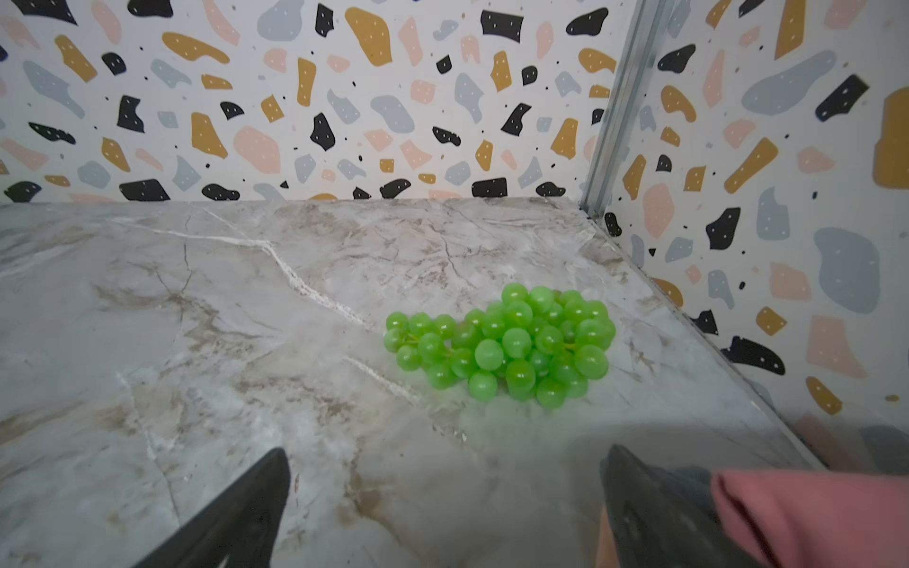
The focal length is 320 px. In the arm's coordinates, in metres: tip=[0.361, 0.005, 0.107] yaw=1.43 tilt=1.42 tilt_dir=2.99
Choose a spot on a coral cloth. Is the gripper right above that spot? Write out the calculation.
Coral cloth: pixel (806, 519)
Spot straight below the gripper: below the picture
Offset right in the picture: about 0.107 m
Offset up in the picture: about -0.011 m (measured parallel to the ground, though from here the point appears above the landing spot)
Picture right, in the arm's axes = (cos(yaw), sin(yaw)) = (cos(1.43), sin(1.43)) = (0.140, 0.990)
Picture up, in the arm's axes = (-sin(yaw), cos(yaw)) = (-0.990, 0.140)
Move = offset right * picture right + offset up * picture up = 0.107 * (0.140, 0.990) + (-0.011) * (-0.990, 0.140) = (0.026, 0.104) m
Target = tip + move = (0.361, 0.005) + (0.026, 0.104) = (0.387, 0.109) m
Distance to move = sqrt(0.026^2 + 0.104^2) = 0.107 m
Lined up (within 0.02 m)? 0.107 >= 0.02, so no
